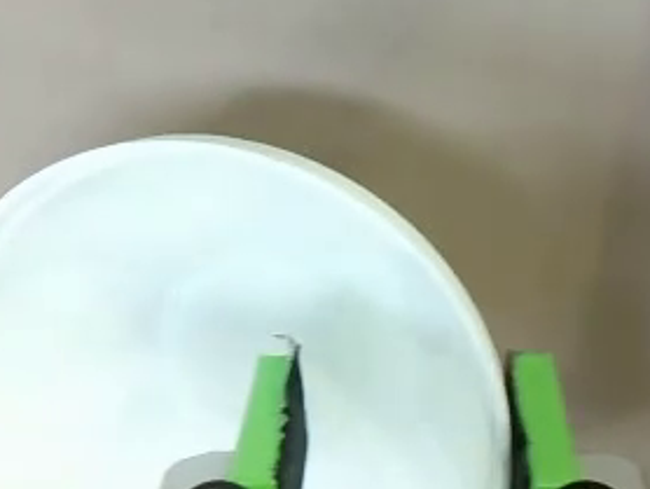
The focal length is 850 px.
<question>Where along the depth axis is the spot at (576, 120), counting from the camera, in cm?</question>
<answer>Approximately 17.1 cm.</answer>
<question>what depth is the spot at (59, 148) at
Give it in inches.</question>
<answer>Approximately 7.6 in.</answer>
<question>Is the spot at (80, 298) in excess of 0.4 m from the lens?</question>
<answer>Nope.</answer>
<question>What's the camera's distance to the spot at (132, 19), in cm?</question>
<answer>Approximately 18.2 cm.</answer>
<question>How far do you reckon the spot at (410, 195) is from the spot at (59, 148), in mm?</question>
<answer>Approximately 83 mm.</answer>
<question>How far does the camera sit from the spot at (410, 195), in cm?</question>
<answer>Approximately 18.1 cm.</answer>
